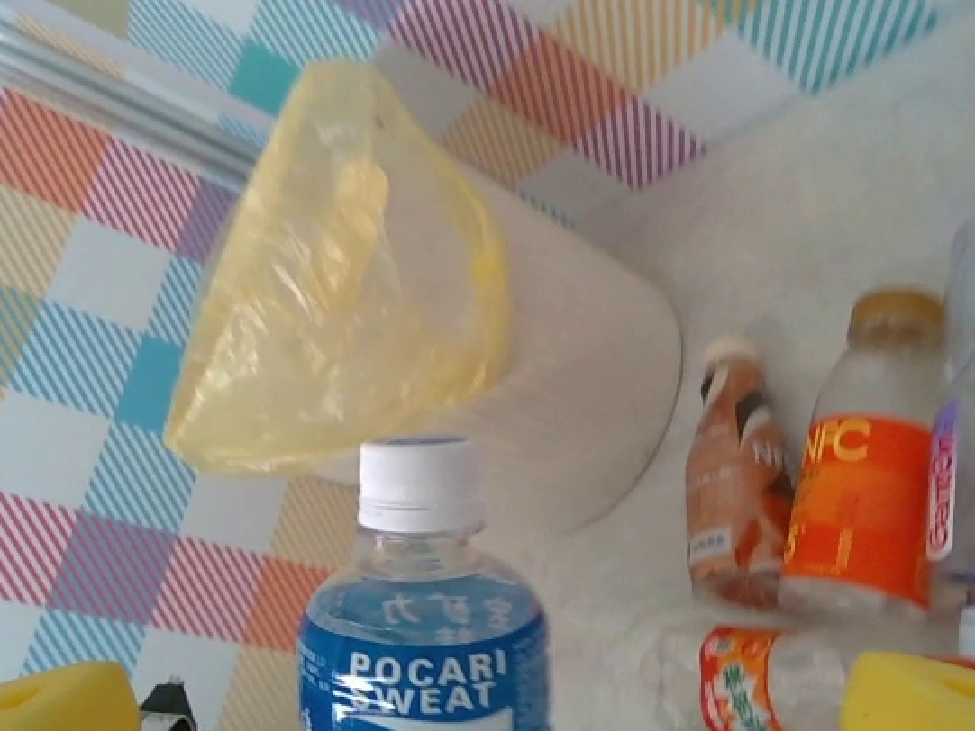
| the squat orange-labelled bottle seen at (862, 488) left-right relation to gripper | right |
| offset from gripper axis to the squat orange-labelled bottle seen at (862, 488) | right by 16.1 cm, then down by 8.1 cm |
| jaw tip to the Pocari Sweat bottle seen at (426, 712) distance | 6.7 cm |
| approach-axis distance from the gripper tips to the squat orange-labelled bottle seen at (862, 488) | 18.7 cm |
